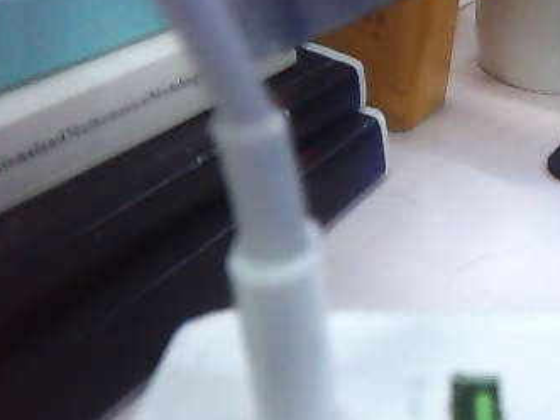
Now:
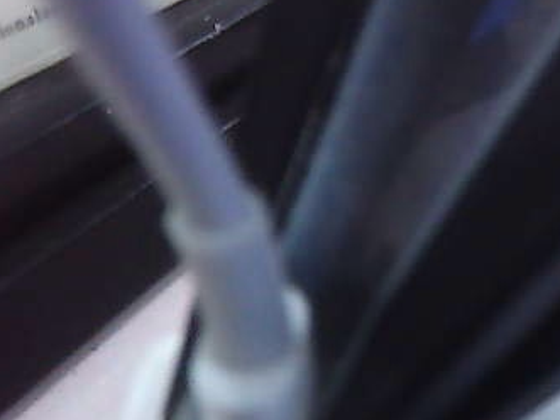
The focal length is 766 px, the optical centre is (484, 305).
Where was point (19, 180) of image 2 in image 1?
[14, 300]
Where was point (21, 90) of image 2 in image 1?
[17, 217]
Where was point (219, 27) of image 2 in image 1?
[200, 160]
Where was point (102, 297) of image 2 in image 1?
[80, 409]
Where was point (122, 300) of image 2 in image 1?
[98, 412]
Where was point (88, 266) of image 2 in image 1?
[71, 380]
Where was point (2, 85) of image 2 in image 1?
out of view
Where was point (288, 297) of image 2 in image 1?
moved
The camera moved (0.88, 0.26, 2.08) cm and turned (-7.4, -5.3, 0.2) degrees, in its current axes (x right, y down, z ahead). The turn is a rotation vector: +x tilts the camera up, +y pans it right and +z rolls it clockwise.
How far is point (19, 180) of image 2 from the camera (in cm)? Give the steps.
In image 1: (14, 300)
Lens distortion: small
Corrected for the turn = (14, 300) rotated by (7.4, 5.3, -0.2) degrees = (103, 205)
Parallax in x = 103 - 19 = 84 px
Pixels from centre = 103 - 484 = -381 px
Depth = (focal length * move right - pixels from centre * move ahead) / parallax = (766 * 0.88 - (-381) * 2.08) / 84 = (674.08 - (-792.48)) / 84 = 1466.56 / 84 = 17.5 cm
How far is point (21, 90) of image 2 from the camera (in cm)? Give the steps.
In image 1: (17, 217)
Lens distortion: small
Corrected for the turn = (17, 217) rotated by (7.4, 5.3, -0.2) degrees = (100, 123)
Parallax in x = 100 - 21 = 79 px
Pixels from centre = 100 - 484 = -384 px
Depth = (focal length * move right - pixels from centre * move ahead) / parallax = (766 * 0.88 - (-384) * 2.08) / 79 = (674.08 - (-798.72)) / 79 = 1472.8 / 79 = 18.6 cm
